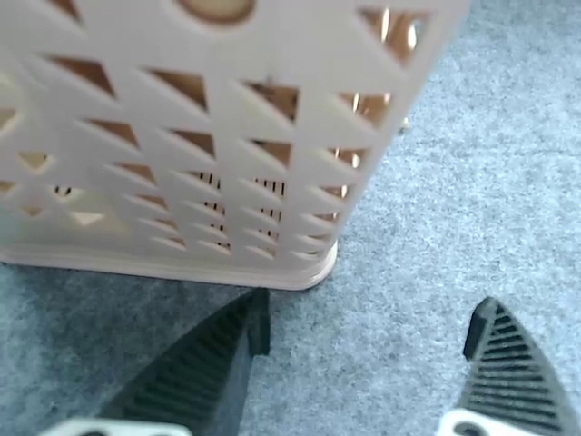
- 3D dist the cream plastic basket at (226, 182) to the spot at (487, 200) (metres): 0.149
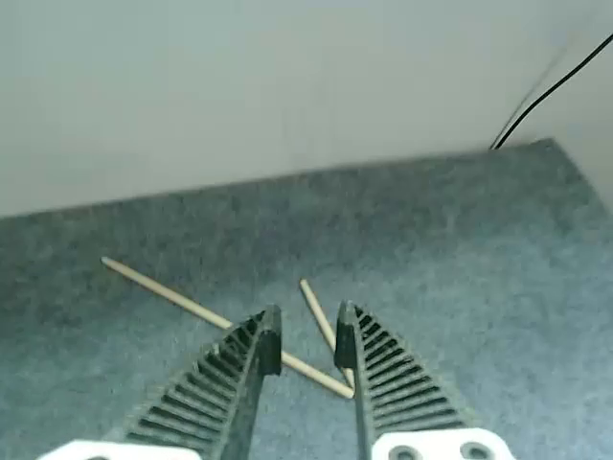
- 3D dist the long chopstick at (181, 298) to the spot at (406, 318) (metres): 0.163
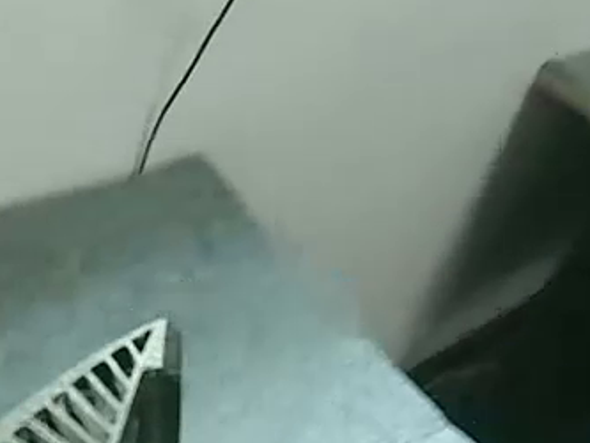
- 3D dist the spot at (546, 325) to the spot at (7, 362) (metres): 1.196
